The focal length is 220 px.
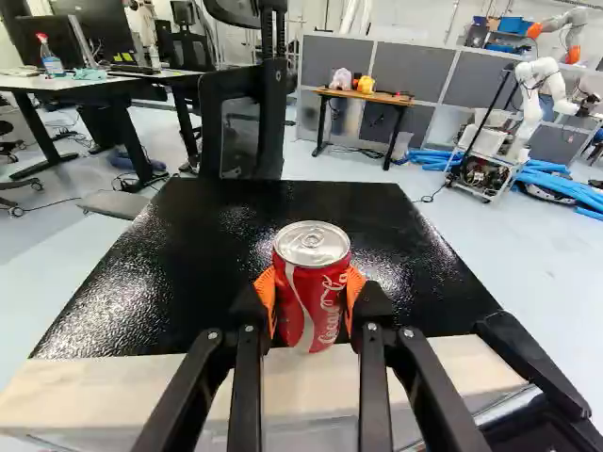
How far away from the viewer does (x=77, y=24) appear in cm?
137.6

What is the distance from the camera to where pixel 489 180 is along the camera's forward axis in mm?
2178

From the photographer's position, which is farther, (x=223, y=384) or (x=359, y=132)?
(x=359, y=132)

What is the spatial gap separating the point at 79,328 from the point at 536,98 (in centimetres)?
293.9

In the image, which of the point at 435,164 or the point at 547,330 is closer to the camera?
the point at 547,330

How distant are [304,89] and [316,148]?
27.82 inches

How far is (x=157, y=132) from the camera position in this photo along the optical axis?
296.1 cm

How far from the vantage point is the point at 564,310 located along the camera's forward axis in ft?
4.217

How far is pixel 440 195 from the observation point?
91.06 inches

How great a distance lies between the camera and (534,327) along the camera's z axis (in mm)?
1187

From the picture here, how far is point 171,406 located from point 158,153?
3018 millimetres

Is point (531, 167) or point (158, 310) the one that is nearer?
point (158, 310)

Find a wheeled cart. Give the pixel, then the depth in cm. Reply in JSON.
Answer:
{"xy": [482, 174], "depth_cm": 219.8}

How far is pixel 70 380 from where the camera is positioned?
0.166m

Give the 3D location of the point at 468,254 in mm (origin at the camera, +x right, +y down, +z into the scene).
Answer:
(1135, 140, 1620)

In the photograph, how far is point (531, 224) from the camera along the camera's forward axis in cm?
201.8

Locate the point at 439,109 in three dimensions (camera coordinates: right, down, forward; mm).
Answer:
(1505, -1476, 2627)

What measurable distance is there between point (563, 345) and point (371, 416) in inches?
67.47
